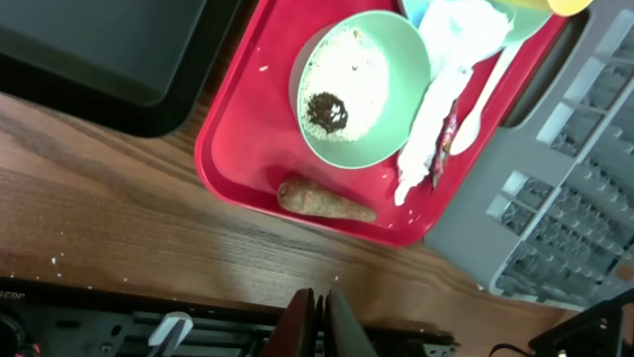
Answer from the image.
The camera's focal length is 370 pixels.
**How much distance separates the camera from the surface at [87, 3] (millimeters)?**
213

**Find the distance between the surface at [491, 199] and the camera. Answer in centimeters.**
41

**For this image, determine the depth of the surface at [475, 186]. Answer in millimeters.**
426

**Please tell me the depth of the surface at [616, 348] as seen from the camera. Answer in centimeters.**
30

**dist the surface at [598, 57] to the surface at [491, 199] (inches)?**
7

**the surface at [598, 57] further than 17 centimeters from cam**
yes

